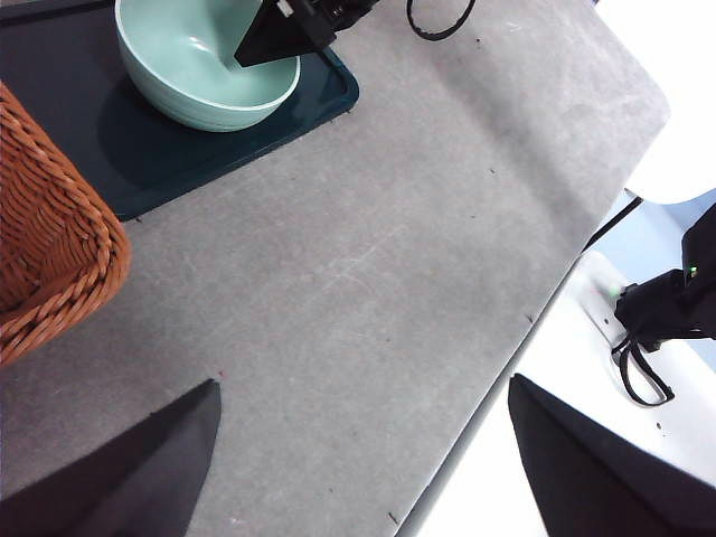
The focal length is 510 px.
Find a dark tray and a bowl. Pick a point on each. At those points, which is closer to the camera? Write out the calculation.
Dark tray: at (140, 159), depth ~ 33.8 cm
Bowl: at (177, 44), depth ~ 38.4 cm
Compare the depths: 33.8 < 38.4
Closer: dark tray
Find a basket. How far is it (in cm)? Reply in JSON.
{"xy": [63, 241], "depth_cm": 25.5}
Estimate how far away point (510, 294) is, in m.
0.459
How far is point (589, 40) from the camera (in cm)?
77.5
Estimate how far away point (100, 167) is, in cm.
32.2
